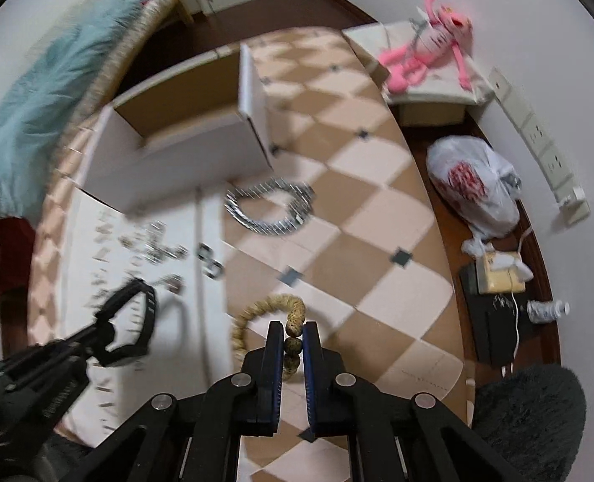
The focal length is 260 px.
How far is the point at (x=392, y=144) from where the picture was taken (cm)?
21.4 cm
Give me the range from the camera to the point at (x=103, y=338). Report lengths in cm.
14.4 cm
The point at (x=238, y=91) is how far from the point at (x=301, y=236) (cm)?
18.9 cm
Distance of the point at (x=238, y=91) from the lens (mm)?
253 mm
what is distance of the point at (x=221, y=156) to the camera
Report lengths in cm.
19.7 cm
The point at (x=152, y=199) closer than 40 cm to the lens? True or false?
True
